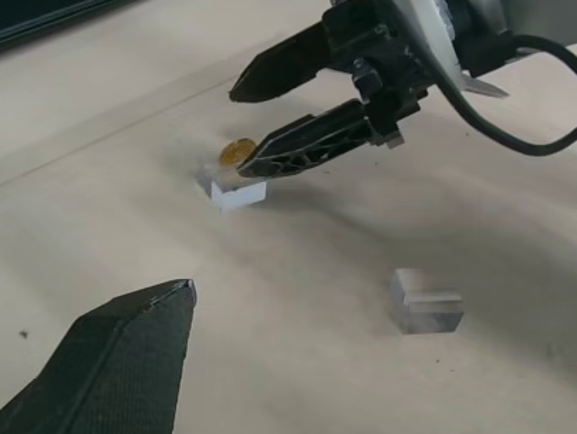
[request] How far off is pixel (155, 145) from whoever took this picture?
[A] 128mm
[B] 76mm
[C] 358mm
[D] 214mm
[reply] [C]
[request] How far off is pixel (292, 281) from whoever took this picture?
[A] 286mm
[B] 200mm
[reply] [A]
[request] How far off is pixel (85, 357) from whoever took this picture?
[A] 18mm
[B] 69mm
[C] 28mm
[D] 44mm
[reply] [B]
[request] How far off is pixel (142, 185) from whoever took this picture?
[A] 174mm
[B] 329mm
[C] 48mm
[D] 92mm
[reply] [B]
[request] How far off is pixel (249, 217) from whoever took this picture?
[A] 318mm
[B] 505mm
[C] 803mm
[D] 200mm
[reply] [A]
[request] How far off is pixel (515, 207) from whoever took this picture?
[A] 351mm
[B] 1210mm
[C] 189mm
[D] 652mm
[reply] [A]
